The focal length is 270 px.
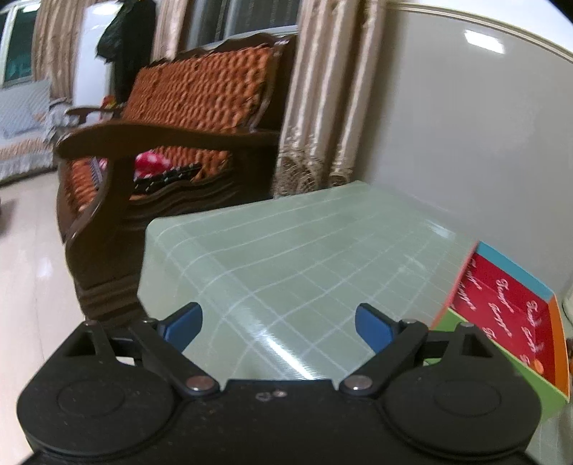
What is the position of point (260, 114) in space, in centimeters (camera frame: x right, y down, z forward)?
(-7.2, -33.3, 69.9)

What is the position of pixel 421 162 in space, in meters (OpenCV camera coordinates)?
(0.332, -0.175, 0.582)

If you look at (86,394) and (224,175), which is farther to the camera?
(224,175)

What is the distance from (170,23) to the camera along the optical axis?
1.242 meters

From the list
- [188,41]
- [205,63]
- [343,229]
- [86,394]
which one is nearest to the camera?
[86,394]

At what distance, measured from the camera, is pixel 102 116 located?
5.242ft

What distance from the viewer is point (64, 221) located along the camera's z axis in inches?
19.53

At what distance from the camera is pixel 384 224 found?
444mm

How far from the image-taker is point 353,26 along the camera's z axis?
1.619ft

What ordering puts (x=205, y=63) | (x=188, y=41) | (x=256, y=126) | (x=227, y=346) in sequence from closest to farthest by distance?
1. (x=227, y=346)
2. (x=256, y=126)
3. (x=205, y=63)
4. (x=188, y=41)

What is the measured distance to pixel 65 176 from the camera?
2.311ft

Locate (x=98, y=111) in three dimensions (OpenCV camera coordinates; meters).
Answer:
(-1.367, -0.906, 1.450)

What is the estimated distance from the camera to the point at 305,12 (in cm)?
54.8

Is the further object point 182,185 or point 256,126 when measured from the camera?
point 256,126

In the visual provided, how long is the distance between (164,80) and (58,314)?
1.208m

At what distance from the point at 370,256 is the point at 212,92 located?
2.638ft

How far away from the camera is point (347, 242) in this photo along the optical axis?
35.8 cm

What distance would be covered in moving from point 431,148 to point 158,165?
77.8 cm

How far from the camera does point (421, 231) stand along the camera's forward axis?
1.489 feet

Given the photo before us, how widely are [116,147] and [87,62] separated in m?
2.456

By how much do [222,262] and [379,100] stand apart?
60.4cm

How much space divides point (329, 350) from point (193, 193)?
588 millimetres

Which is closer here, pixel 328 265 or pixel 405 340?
pixel 405 340
